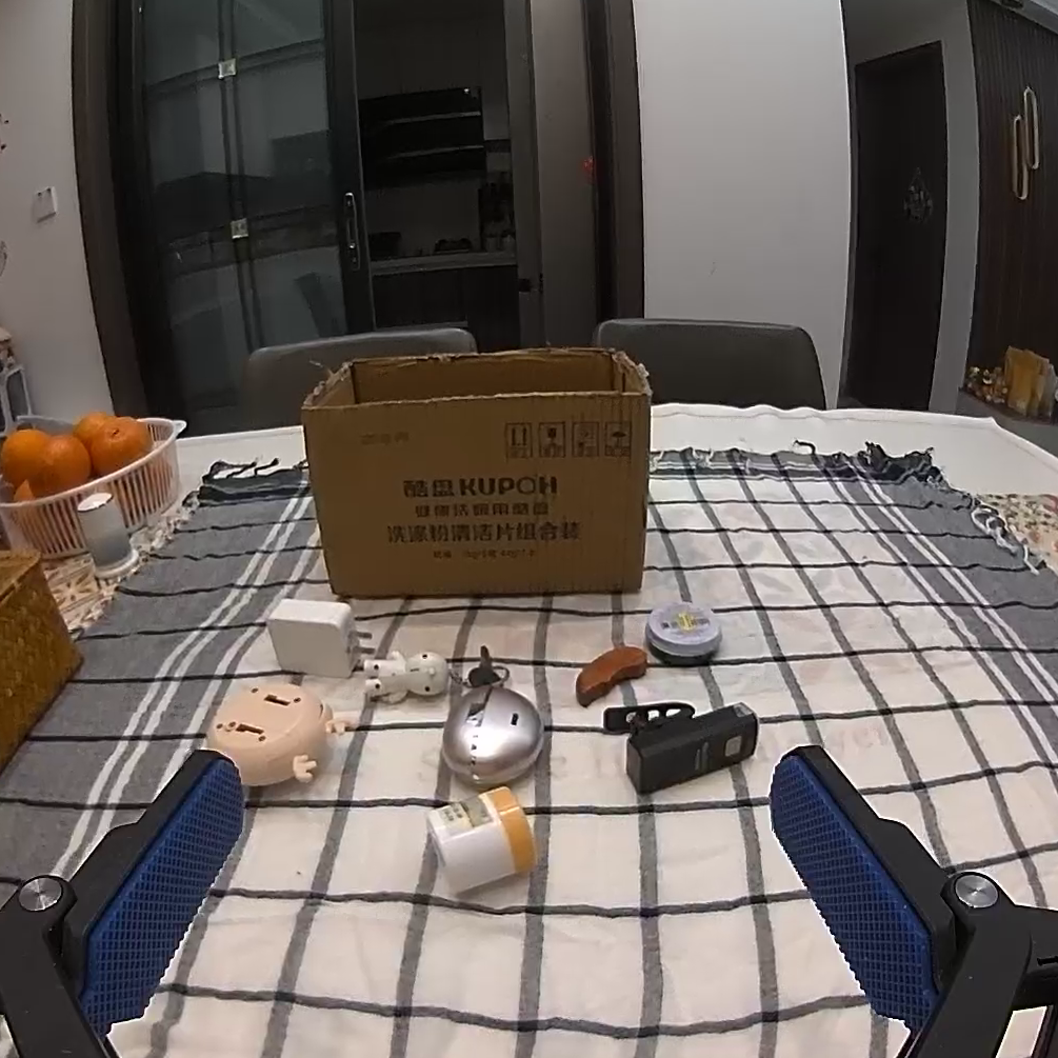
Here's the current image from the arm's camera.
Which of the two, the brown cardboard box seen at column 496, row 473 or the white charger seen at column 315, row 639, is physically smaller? The white charger.
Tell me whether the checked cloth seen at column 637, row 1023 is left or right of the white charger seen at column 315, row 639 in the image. Right.
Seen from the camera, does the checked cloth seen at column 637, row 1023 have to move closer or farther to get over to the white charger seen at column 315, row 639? Farther.
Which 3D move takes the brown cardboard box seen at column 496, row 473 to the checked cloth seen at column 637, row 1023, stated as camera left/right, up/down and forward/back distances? 58 millimeters to the right; 243 millimeters down; 214 millimeters back.
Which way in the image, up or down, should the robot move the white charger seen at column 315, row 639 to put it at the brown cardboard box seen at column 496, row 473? Up.
